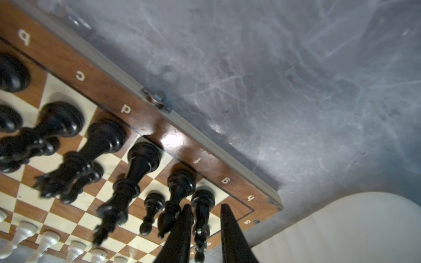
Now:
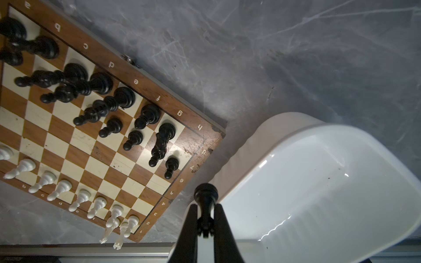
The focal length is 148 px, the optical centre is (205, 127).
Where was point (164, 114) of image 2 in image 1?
[202, 180]
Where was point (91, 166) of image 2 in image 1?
[87, 222]
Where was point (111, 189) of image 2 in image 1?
[115, 244]
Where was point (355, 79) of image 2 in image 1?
out of view
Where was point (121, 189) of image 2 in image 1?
[127, 244]
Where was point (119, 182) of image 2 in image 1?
[125, 239]
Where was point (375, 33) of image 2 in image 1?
out of view
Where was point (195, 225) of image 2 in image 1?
on the gripper
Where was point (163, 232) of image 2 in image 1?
out of view
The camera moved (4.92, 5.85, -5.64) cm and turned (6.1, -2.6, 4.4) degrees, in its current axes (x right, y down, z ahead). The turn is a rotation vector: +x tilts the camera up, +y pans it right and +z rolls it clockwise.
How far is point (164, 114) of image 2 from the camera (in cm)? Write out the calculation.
In image 1: (202, 180)
Lens distortion: small
Corrected for the turn = (202, 180) rotated by (-6.1, 2.6, -4.4) degrees = (214, 198)
Disparity in y = 198 - 114 = 84 px
Pixels from centre = 198 - 127 = 71 px
Depth = (focal length * move down - pixels from centre * move ahead) / disparity = (148 * 5.85 - 71 * (-5.64)) / 84 = (865.8 - (-400.44)) / 84 = 1266.24 / 84 = 15.1 cm
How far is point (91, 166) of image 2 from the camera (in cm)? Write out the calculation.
In image 1: (87, 222)
Lens distortion: small, but non-square pixels can throw off triangulation
Estimated depth ~ 18.9 cm
